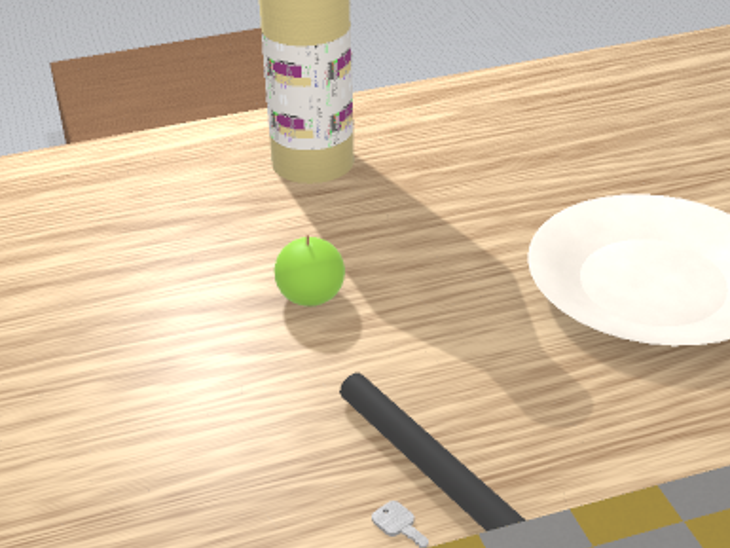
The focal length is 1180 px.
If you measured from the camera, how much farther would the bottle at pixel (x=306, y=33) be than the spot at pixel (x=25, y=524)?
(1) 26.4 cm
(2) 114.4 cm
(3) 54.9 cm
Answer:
(1)
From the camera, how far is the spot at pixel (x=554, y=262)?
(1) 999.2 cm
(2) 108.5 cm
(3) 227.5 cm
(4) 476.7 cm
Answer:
(2)
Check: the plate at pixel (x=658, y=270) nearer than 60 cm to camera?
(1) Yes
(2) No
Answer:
(2)
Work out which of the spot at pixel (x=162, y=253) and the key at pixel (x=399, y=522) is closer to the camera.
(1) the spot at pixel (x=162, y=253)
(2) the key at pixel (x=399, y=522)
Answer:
(2)
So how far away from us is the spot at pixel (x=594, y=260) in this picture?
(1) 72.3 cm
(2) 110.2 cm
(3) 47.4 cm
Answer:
(2)
